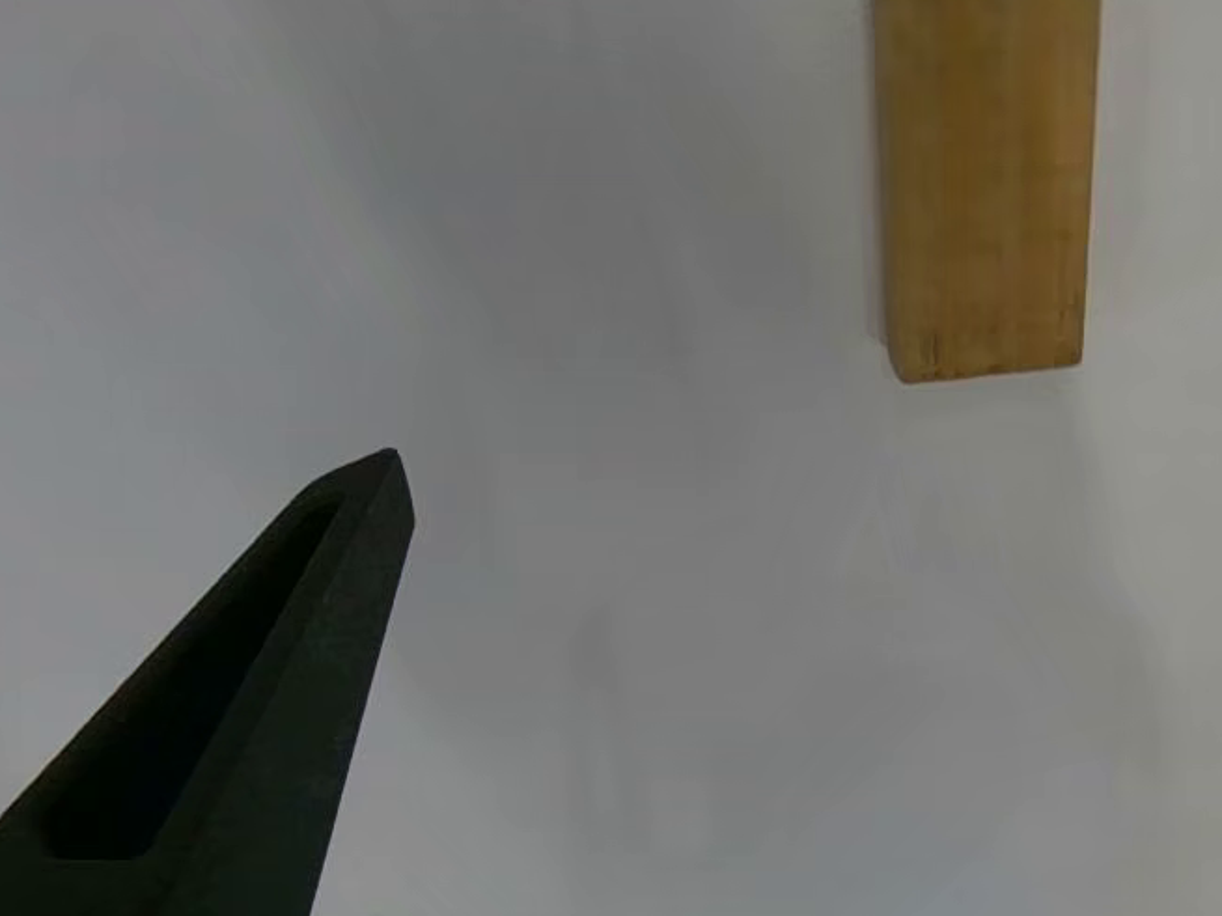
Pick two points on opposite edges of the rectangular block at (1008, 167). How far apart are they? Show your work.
True size ≈ 3.4 cm
Edge pixels: (881, 167), (1092, 167)
Size in pixels = 1092 - 881 = 211 px
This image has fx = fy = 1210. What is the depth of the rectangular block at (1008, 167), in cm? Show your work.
Distance = focal length · true size / size in pixels = 1210 · 3.4 / 211 = 19.5 cm
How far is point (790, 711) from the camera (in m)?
0.272
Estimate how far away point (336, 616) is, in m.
0.105
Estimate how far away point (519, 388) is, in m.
0.230
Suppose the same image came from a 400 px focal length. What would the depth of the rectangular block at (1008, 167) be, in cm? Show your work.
Distance = focal length · true size / size in pixels = 400 · 3.4 / 211 = 6.4 cm
